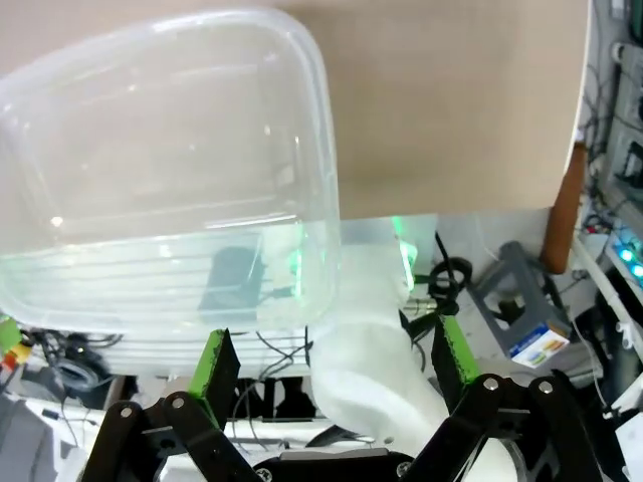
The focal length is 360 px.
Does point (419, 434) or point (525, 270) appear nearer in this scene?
point (419, 434)

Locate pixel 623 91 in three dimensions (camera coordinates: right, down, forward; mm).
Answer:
(1184, -622, 1005)

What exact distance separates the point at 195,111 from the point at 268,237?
12.3cm

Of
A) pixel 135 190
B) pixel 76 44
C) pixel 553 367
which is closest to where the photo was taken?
pixel 76 44

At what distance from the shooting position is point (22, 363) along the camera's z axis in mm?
663

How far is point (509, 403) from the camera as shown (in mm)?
89

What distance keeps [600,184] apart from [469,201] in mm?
1477

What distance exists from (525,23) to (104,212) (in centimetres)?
40.3

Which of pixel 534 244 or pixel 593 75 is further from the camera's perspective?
pixel 534 244

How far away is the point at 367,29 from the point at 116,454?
268mm

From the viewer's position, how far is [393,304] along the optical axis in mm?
372

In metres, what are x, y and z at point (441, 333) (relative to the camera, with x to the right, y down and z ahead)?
(0.043, 0.032, 0.128)

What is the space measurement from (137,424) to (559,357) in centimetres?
249.4

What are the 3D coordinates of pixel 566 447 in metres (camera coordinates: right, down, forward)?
(0.058, 0.049, 0.066)

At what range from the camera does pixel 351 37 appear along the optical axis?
227mm

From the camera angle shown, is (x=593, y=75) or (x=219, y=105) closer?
(x=219, y=105)

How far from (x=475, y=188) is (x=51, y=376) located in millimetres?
966

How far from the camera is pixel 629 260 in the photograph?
1.331 m

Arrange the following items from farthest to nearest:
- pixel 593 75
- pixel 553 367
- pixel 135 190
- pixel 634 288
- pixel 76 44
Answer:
pixel 553 367 > pixel 634 288 > pixel 593 75 > pixel 135 190 > pixel 76 44

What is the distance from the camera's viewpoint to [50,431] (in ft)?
2.444

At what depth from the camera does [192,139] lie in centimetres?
27.0

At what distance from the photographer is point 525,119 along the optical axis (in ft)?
0.856

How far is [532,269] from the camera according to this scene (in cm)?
140.2
